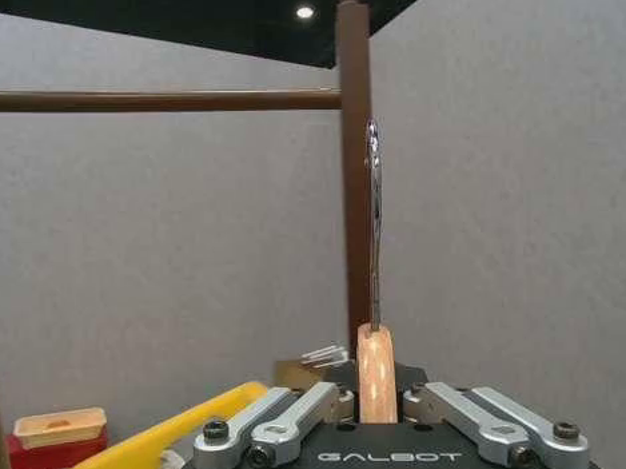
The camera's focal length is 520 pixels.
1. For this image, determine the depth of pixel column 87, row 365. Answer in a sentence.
It's roughly 1.64 m from the lens.
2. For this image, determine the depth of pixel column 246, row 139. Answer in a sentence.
It's roughly 1.81 m from the lens.
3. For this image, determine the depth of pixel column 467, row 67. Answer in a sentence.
It's roughly 1.14 m from the lens.
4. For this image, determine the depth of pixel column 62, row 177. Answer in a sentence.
It's roughly 1.66 m from the lens.
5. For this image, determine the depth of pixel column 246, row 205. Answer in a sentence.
It's roughly 1.80 m from the lens.
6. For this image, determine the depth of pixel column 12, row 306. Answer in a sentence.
It's roughly 1.60 m from the lens.
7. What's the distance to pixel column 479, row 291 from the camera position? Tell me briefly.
Approximately 1.11 m.
